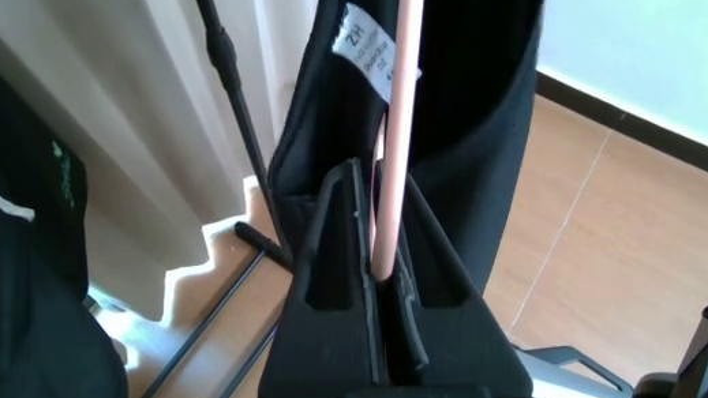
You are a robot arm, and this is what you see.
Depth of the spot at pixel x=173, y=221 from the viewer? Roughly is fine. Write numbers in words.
Thirty-nine inches.
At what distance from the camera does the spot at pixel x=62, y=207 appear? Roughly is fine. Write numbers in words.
Twenty-two inches.
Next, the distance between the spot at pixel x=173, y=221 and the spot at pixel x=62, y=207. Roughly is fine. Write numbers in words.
Seventeen inches.
